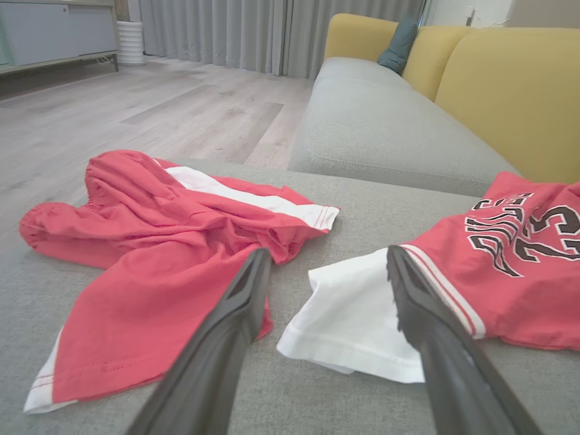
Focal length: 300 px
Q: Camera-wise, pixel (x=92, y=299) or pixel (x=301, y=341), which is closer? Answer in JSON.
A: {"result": "pixel (x=301, y=341)"}
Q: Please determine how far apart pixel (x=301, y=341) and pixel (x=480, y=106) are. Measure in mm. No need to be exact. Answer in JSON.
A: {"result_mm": 1144}
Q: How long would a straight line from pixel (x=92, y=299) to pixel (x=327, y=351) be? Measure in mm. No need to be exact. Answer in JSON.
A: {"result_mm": 159}
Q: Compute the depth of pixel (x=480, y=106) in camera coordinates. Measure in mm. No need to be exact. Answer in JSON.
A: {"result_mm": 977}
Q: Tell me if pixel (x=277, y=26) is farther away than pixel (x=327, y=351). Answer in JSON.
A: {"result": true}
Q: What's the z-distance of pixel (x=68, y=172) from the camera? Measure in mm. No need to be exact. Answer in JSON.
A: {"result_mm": 1184}
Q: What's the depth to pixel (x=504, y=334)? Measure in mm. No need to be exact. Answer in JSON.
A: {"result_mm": 198}
